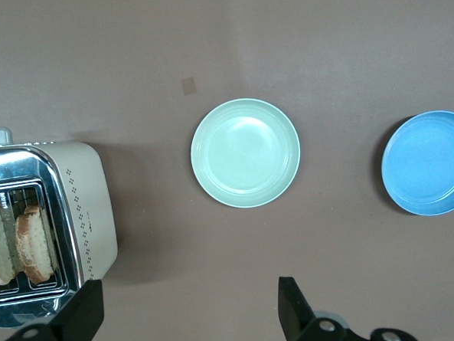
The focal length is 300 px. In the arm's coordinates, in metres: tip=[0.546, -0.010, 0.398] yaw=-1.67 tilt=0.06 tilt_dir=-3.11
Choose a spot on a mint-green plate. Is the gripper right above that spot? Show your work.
Mint-green plate: at (245, 152)
Going straight down, the gripper lands at: (204, 175)
Error right in the picture ≈ 0.077 m
Error up in the picture ≈ 0.041 m
Picture right, in the arm's axes = (cos(yaw), sin(yaw)) = (cos(-1.67), sin(-1.67)) = (-0.099, -0.995)
Picture up, in the arm's axes = (-sin(yaw), cos(yaw)) = (0.995, -0.099)
Move = error right × picture right + error up × picture up = 0.077 × (-0.099, -0.995) + 0.041 × (0.995, -0.099) = (0.033, -0.081) m
Goal = tip + move = (0.546, -0.010) + (0.033, -0.081) = (0.579, -0.091) m
Length of the move = √(0.033² + (-0.081)²) = 0.087 m
Lined up (within 0.02 m)? 0.087 ≥ 0.02, so no
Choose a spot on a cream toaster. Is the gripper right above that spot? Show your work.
Cream toaster: at (87, 208)
Going straight down, the gripper lands at: (204, 175)
Error right in the picture ≈ -0.177 m
Error up in the picture ≈ -0.031 m
Picture right, in the arm's axes = (cos(yaw), sin(yaw)) = (cos(-1.67), sin(-1.67)) = (-0.099, -0.995)
Picture up, in the arm's axes = (-sin(yaw), cos(yaw)) = (0.995, -0.099)
Move = error right × picture right + error up × picture up = -0.177 × (-0.099, -0.995) + (-0.031) × (0.995, -0.099) = (-0.013, 0.179) m
Goal = tip + move = (0.546, -0.010) + (-0.013, 0.179) = (0.533, 0.169) m
Length of the move = √((-0.013)² + 0.179²) = 0.179 m
Lined up (within 0.02 m)? 0.179 ≥ 0.02, so no
